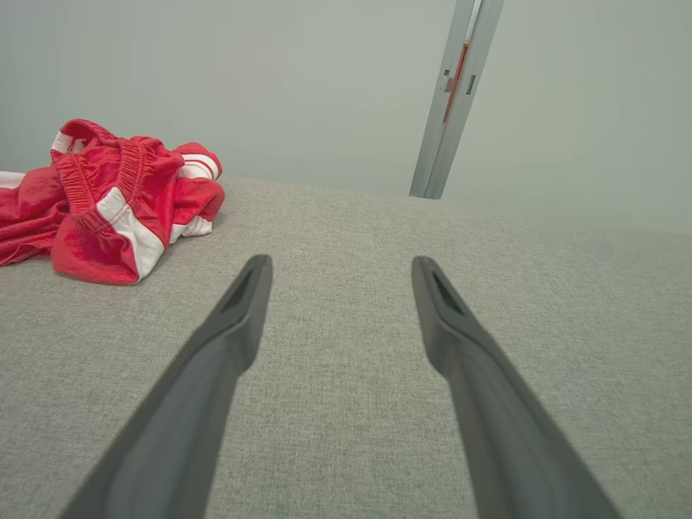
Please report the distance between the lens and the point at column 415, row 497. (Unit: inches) 7.1 inches
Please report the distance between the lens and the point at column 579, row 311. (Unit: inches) 12.1 inches
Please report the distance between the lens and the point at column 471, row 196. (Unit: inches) 31.8 inches
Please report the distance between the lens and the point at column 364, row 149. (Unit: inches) 29.3 inches
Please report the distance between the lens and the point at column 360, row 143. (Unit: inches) 29.0 inches
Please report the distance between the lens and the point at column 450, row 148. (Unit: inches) 29.4 inches
